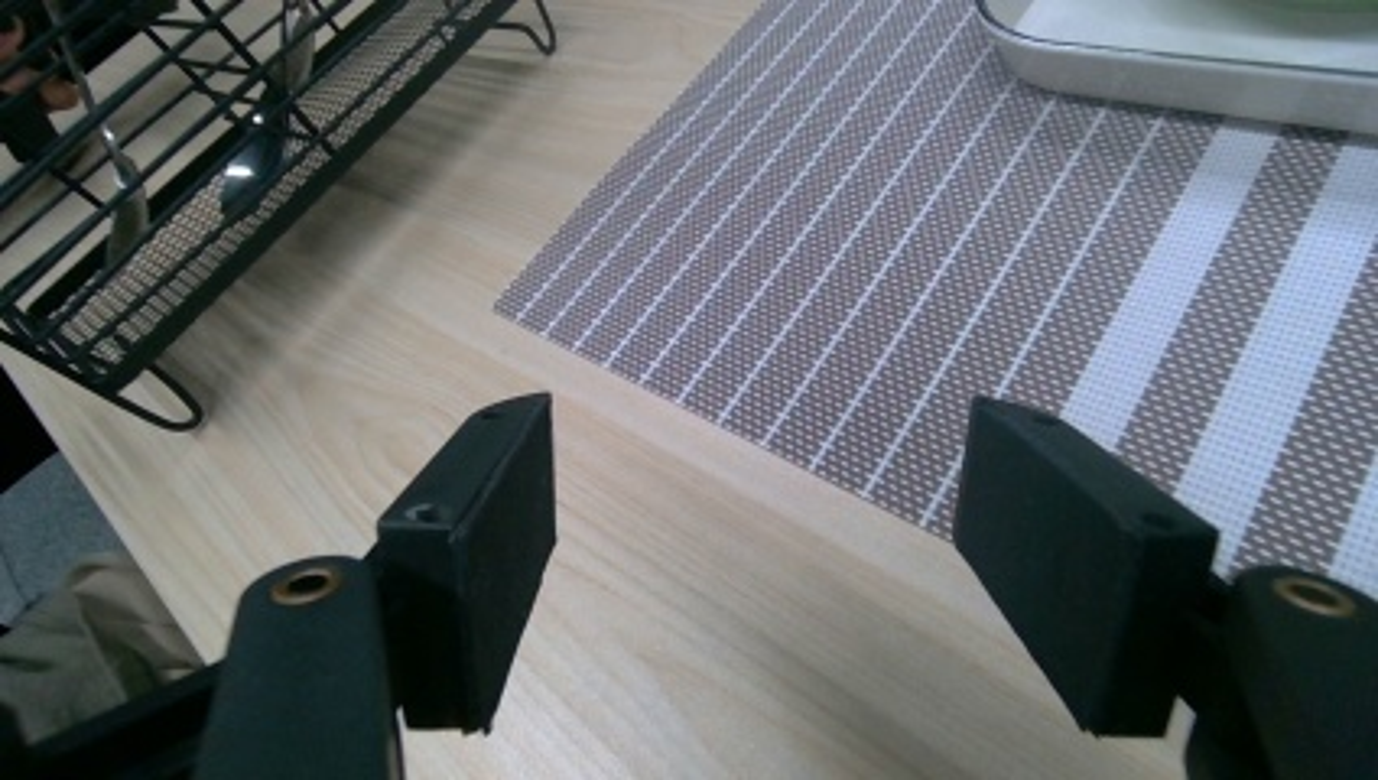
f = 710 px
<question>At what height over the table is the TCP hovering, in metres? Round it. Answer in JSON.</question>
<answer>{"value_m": 0.04}</answer>
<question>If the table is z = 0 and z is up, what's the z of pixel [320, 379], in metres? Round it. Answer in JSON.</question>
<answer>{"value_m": 0.00}</answer>
